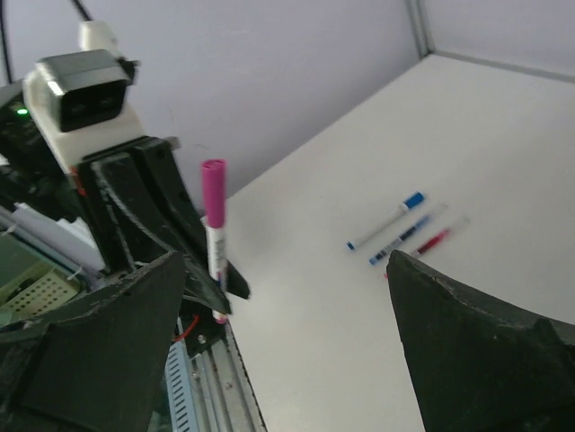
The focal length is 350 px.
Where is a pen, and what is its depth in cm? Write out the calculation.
Location: (440, 207)
Endpoints: (371, 263), (445, 204)
Size in the image = √((445 − 371)² + (263 − 204)²) = 95 px
Actual size ≈ 14.8 cm
Depth = focal length × actual size / size in the image = 350 × 14.8 / 95 = 54.5 cm
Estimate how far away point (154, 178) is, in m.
0.23
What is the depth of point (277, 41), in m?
0.76
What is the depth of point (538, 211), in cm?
46.3
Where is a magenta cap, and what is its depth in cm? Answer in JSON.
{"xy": [214, 166], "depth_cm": 17.0}
